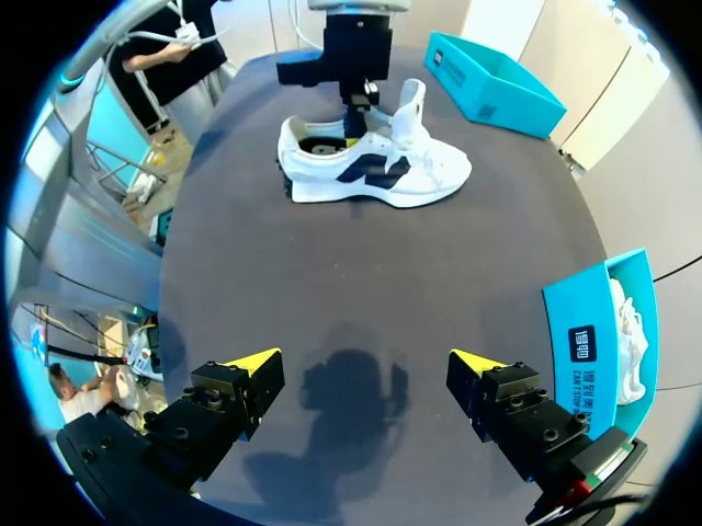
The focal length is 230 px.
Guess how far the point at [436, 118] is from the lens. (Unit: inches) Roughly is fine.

Maybe 16 in.

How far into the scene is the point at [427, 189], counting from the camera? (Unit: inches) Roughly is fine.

I'd say 12 in.

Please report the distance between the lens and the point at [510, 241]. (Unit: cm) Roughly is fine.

Close to 33 cm.

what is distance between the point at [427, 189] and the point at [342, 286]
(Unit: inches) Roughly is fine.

That's roughly 7 in.

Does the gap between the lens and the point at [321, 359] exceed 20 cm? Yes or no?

yes

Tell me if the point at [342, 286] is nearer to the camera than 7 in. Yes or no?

no

